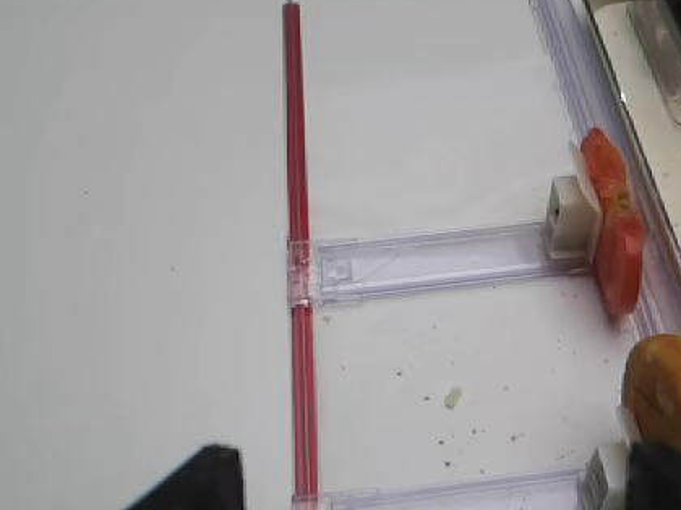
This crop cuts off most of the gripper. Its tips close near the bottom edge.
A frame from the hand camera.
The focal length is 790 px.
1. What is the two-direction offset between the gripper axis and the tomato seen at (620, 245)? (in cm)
right: 9 cm; down: 3 cm
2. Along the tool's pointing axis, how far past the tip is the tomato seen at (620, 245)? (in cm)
23 cm
